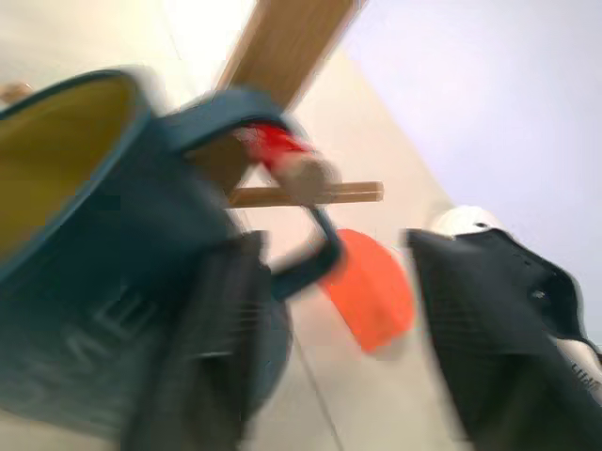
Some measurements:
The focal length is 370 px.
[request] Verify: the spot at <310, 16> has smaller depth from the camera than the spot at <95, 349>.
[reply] No.
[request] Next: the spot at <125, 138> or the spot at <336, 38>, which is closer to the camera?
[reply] The spot at <125, 138>.
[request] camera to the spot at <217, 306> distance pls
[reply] 6.5cm.
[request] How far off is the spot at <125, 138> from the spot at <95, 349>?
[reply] 4.0cm.
